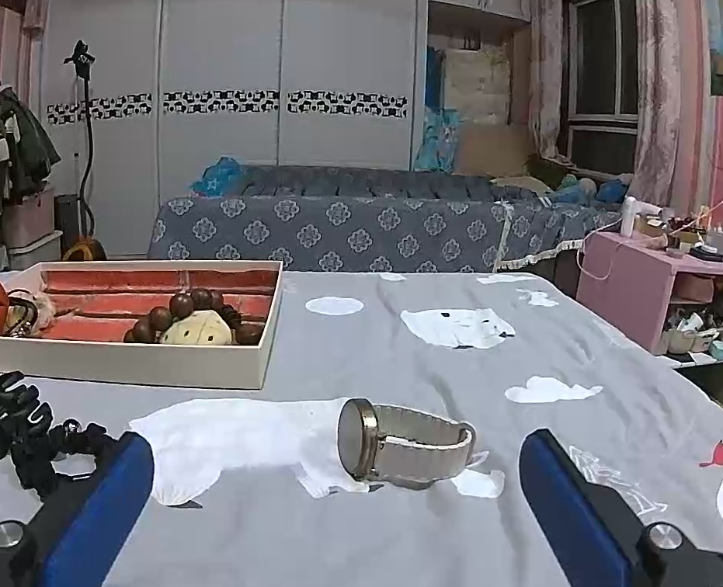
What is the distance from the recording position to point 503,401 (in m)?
0.33

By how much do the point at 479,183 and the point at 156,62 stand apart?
8.365 feet

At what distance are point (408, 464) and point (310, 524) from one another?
6.2cm

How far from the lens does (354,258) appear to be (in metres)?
1.68

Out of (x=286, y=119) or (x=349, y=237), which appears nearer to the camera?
(x=349, y=237)

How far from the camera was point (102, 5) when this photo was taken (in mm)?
2810

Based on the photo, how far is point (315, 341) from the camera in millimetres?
427

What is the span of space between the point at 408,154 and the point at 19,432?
11.940 ft

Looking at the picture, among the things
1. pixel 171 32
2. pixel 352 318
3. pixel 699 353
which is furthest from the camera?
pixel 171 32

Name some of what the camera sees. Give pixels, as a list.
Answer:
- watch (399, 439)

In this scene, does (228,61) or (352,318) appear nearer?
(352,318)

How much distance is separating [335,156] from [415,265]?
207.7 centimetres

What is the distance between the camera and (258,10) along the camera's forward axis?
307.9cm

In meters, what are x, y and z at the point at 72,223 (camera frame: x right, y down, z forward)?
(-2.039, -0.515, 2.941)

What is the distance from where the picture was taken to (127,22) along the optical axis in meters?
2.91

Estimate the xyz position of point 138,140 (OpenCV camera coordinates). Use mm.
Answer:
(-1667, -1175, 3222)

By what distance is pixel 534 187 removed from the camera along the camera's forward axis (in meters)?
3.20

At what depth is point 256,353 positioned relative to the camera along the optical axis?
334 millimetres
